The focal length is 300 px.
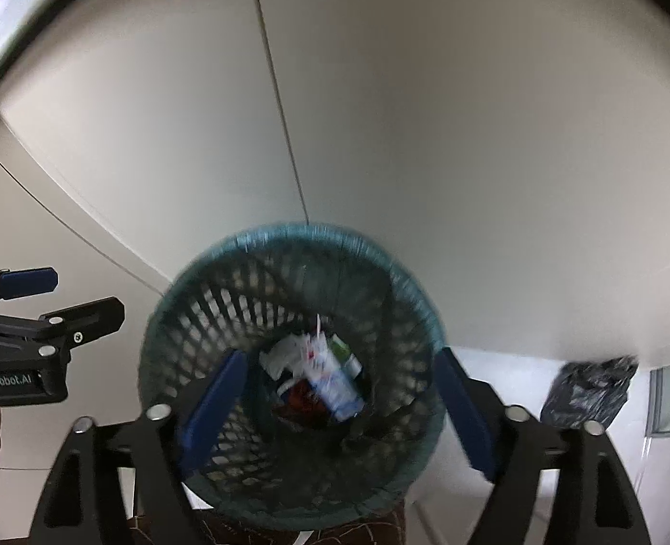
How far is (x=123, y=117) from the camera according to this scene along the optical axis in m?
0.18

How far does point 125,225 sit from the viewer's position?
1.323 ft

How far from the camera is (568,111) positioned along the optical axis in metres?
0.10

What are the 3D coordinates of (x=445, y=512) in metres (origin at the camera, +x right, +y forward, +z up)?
(0.301, 0.574, -0.661)

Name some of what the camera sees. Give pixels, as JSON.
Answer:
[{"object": "crumpled black plastic bag", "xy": [589, 391]}]

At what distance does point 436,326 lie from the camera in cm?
23.9

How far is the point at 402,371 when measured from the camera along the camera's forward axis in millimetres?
287

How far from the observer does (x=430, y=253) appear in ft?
0.91

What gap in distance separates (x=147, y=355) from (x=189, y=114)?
0.689 feet

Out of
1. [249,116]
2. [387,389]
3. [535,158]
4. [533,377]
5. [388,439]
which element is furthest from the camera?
[533,377]

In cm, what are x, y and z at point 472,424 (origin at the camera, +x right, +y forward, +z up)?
(4.1, 7.3, -4.5)

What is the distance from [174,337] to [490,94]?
0.32 meters

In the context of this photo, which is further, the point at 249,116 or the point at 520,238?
the point at 520,238

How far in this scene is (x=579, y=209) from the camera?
15.7 cm

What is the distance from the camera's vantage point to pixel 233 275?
296 mm

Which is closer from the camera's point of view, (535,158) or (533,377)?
(535,158)

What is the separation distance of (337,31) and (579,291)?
35.2 cm

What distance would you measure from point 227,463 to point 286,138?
29.8 cm
